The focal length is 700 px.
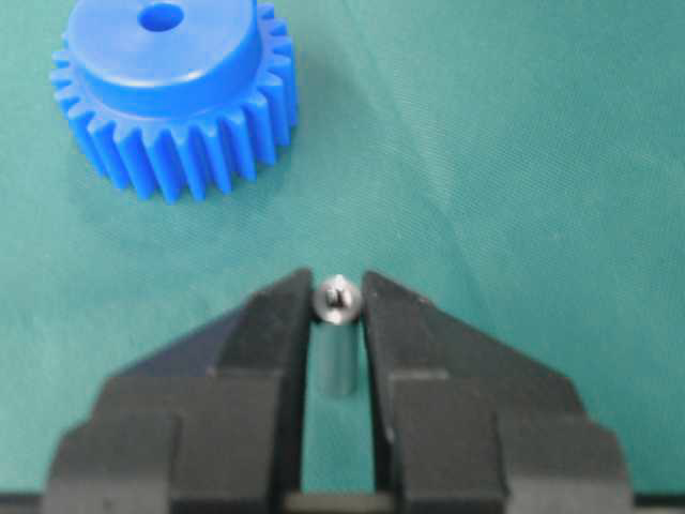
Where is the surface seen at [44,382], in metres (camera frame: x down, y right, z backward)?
(0.033, -0.085, -0.201)

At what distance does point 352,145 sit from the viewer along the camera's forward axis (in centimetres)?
24.5

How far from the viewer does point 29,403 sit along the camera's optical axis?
0.198m

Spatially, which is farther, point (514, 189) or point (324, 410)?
point (514, 189)

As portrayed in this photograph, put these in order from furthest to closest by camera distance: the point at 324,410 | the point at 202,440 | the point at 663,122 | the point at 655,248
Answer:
the point at 663,122
the point at 655,248
the point at 324,410
the point at 202,440

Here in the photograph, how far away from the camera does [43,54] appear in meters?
0.273

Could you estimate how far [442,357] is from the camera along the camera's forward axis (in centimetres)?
10.3

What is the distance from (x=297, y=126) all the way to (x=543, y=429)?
186mm

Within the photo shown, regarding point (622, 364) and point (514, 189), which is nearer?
point (622, 364)

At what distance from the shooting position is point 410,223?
8.95 inches

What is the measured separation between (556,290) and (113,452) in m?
0.163

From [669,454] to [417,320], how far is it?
0.110 metres

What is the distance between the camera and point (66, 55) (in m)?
0.228

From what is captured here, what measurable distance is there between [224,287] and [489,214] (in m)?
0.089

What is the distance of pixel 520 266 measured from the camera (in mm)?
218

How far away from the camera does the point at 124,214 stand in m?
0.232

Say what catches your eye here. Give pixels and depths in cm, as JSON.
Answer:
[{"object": "shaft", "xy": [337, 300], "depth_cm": 14.9}]

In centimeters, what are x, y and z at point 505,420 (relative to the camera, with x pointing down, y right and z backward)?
(1.8, 2.0, -8.4)
